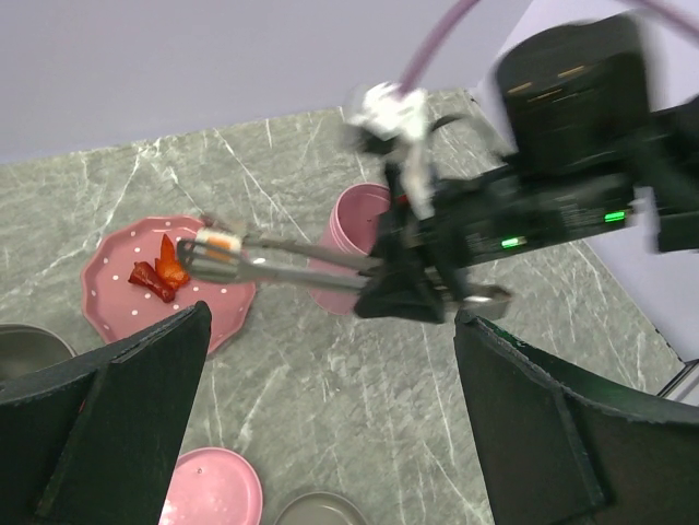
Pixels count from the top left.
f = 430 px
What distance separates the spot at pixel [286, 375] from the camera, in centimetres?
Approx. 52.7 centimetres
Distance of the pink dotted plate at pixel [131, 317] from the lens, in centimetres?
Approx. 49.5 centimetres
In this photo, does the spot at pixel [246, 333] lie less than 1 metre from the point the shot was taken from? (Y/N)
Y
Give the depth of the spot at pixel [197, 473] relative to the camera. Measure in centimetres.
Approx. 43.5 centimetres
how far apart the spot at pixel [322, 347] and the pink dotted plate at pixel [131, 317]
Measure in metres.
Approx. 0.233 metres
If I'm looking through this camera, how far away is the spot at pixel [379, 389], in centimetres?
Approx. 55.4 centimetres
